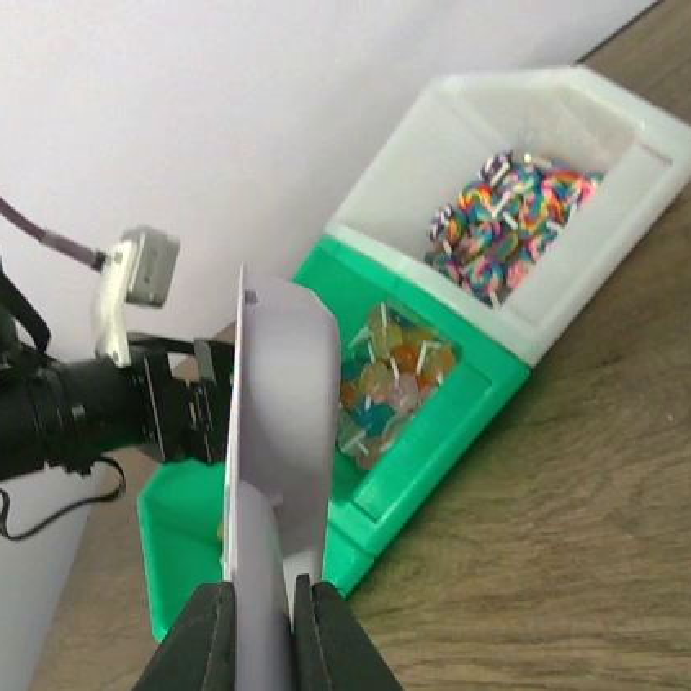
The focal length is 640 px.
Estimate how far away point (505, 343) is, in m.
0.302
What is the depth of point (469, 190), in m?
0.408
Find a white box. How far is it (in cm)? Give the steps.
Pixel: (570, 115)
Edge pixels: (440, 300), (600, 75)
Span in the image = sqrt((600 - 440)^2 + (300 - 75)^2) = 276 px
Actual span: about 12.7 cm
Depth = focal length * actual span / span in the image = 640 * 12.7 / 276 = 29.4 cm
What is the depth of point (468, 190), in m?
0.410
